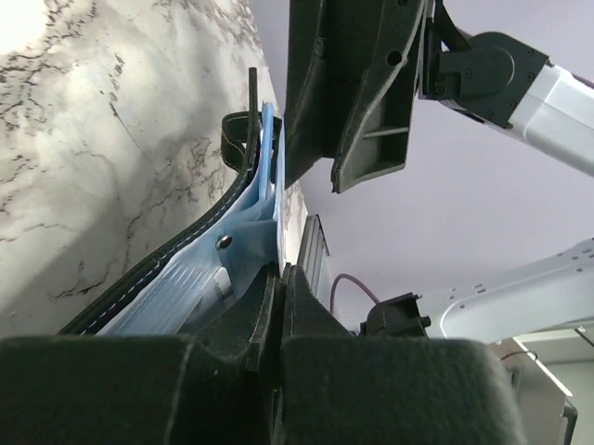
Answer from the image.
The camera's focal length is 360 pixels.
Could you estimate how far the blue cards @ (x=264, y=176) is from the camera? 131 millimetres
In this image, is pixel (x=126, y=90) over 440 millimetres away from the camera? nope
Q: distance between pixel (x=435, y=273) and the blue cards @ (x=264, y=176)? 650 millimetres
